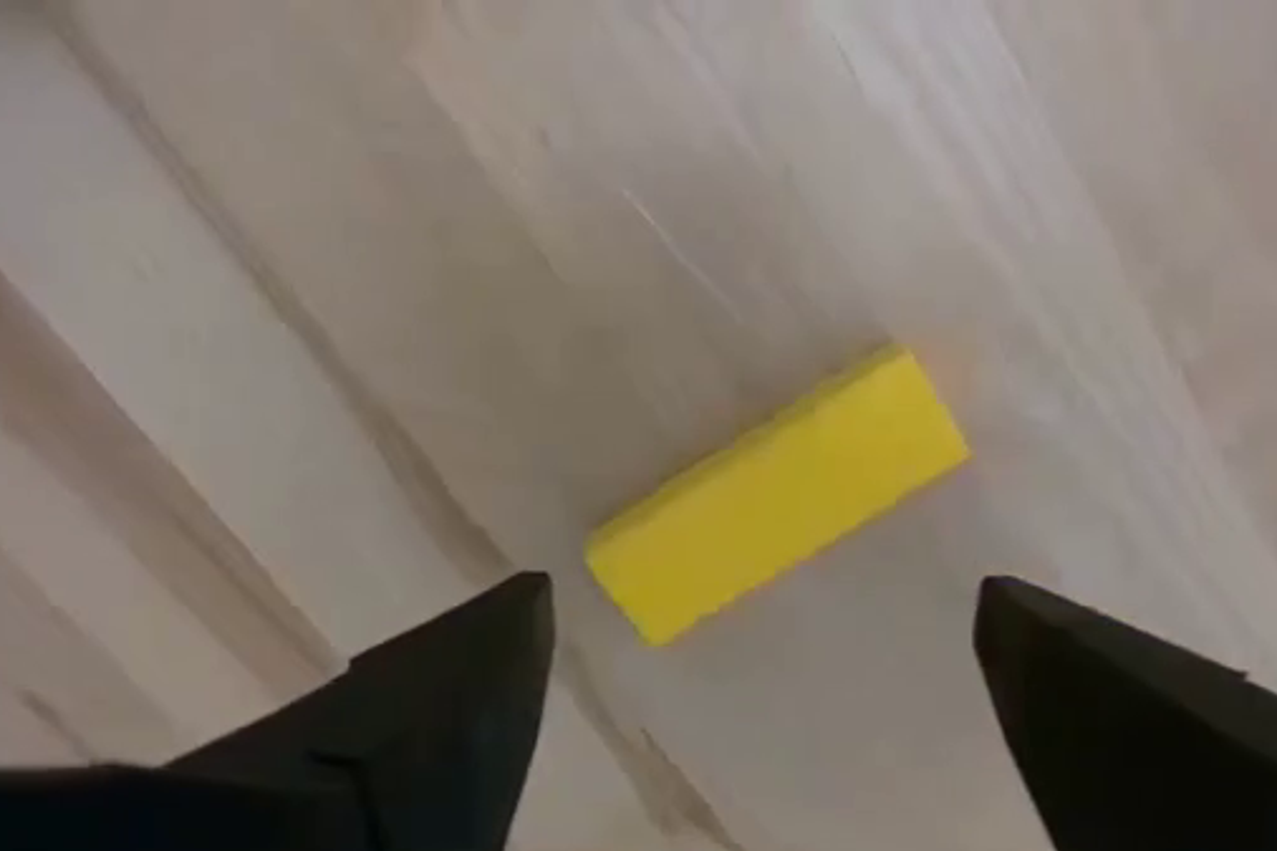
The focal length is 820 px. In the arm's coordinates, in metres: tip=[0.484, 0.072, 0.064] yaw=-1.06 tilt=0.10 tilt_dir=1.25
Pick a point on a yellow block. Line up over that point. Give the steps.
Yellow block: at (859, 443)
Spot straight below the gripper: (771, 484)
Error right in the picture ≈ 0.015 m
Error up in the picture ≈ 0.009 m
Picture right, in the arm's axes = (cos(yaw), sin(yaw)) = (cos(-1.06), sin(-1.06)) = (0.489, -0.872)
Picture up, in the arm's axes = (-sin(yaw), cos(yaw)) = (0.872, 0.489)
Move = error right × picture right + error up × picture up = 0.015 × (0.489, -0.872) + 0.009 × (0.872, 0.489) = (0.015, -0.009) m
New position = tip + move = (0.484, 0.072) + (0.015, -0.009) = (0.499, 0.063) m
Length of the move = √(0.015² + (-0.009)²) = 0.017 m
Lined up before the move (within 0.02 m)? 0.017 < 0.02, so yes
